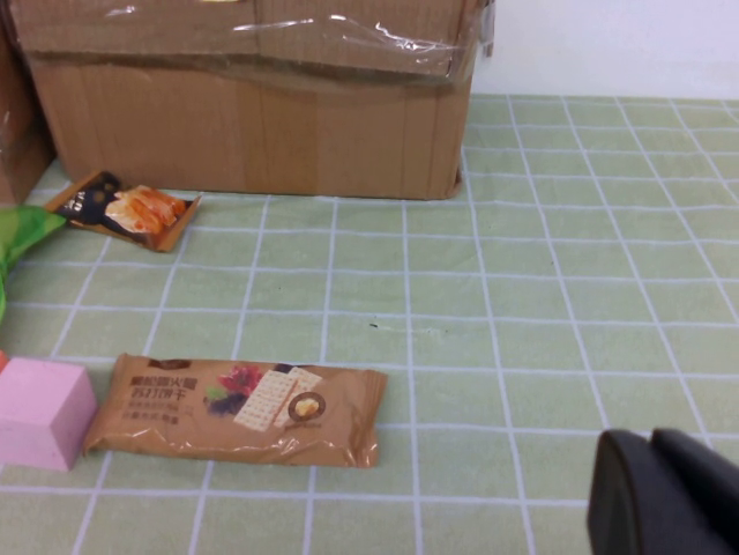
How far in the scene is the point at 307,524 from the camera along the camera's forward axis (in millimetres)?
307

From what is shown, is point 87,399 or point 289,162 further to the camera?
point 289,162

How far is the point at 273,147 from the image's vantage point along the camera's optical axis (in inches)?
18.49

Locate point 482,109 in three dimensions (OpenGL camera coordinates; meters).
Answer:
(0.100, 0.160, -0.610)

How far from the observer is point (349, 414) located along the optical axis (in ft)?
1.087

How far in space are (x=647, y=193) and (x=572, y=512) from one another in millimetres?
285

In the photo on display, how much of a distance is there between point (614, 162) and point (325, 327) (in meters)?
0.289

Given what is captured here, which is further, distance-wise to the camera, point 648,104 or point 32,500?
point 648,104

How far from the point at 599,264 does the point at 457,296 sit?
0.329ft

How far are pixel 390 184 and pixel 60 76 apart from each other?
0.726ft

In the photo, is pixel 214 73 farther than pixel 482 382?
Yes

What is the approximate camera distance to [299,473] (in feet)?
1.069

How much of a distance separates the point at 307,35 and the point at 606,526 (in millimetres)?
359

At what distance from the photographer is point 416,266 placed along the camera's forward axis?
0.443 m

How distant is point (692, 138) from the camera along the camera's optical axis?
0.580 m

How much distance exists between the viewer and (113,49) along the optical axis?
42.1cm

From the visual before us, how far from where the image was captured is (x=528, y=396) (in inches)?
14.36

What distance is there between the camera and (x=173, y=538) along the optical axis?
301mm

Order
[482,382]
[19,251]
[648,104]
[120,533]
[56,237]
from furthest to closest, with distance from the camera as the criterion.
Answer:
[648,104] > [56,237] > [19,251] > [482,382] > [120,533]

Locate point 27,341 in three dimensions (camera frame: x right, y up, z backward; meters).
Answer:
(-0.185, -0.026, -0.385)

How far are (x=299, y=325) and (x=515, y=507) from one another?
15.5 cm

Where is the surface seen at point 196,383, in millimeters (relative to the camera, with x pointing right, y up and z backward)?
(-83, -44, -342)

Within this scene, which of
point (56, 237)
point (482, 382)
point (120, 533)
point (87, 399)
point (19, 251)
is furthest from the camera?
point (56, 237)
